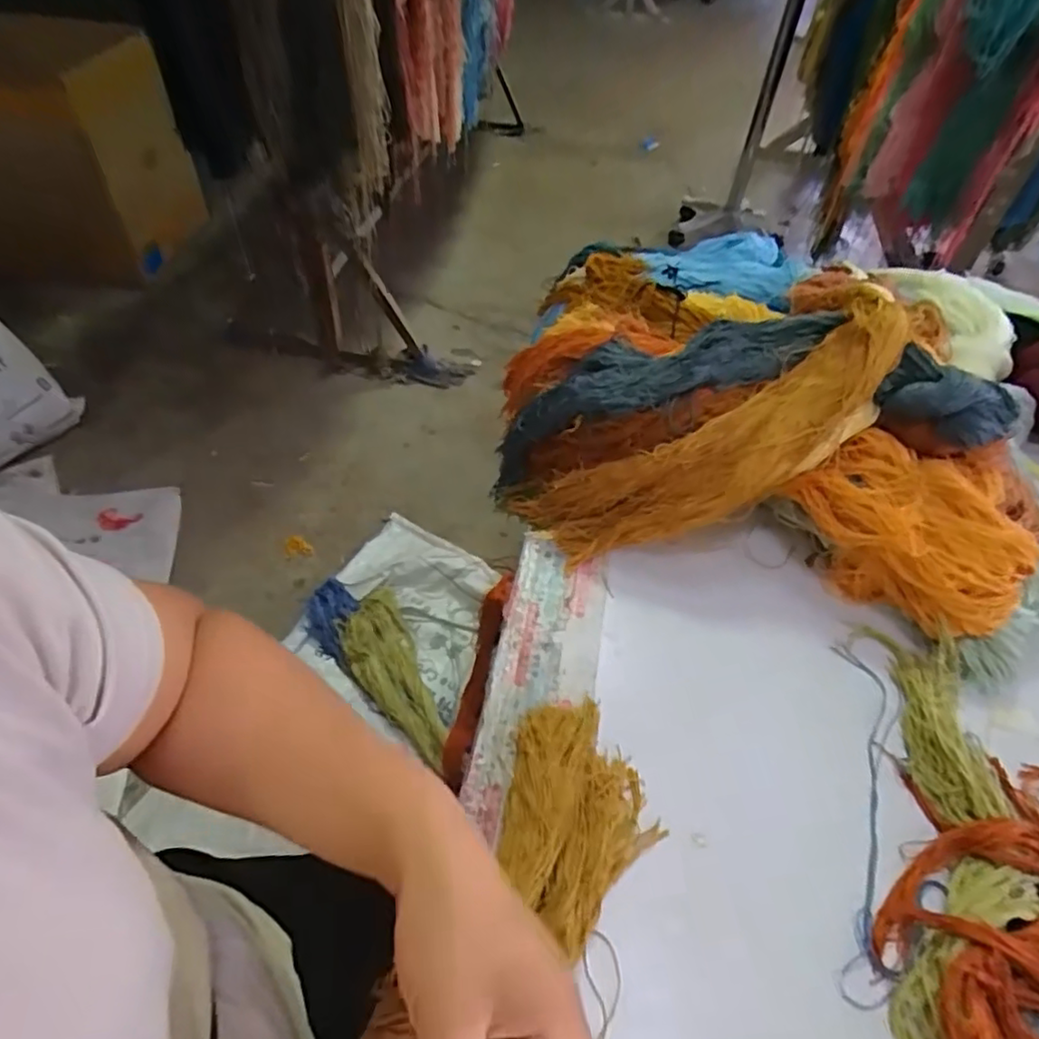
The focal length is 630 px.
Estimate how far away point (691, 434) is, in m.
0.536
